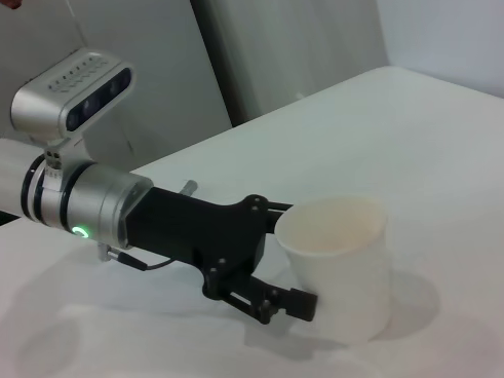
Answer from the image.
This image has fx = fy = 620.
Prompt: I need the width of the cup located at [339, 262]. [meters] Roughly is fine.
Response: About 0.07 m

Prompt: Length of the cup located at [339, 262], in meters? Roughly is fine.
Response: About 0.10 m

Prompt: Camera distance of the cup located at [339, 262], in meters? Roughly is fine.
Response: About 0.38 m

